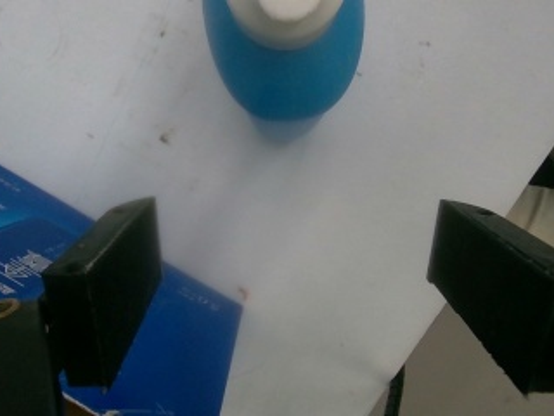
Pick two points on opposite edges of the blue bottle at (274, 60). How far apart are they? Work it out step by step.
True size ≈ 4.7 cm
Edge pixels: (215, 60), (357, 60)
Size in the image = 357 − 215 = 142 px
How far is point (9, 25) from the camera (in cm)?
27.6
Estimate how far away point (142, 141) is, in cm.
28.5
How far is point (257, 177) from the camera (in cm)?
28.6
